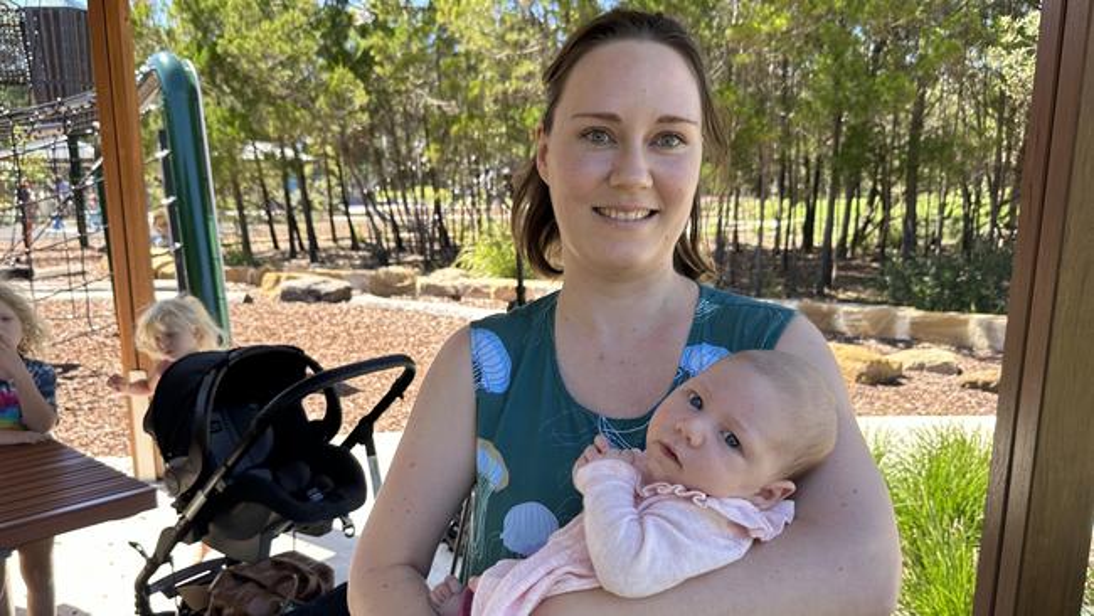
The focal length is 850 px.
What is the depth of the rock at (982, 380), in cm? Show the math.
Opposite edges: (958, 378), (1000, 378)
Actual size ≈ 31.4 cm
Size in the image = 1000 - 958 = 42 px
Distance from the camera = focal length * actual size / size in the image = 850 * 31.4 / 42 = 635.5 cm
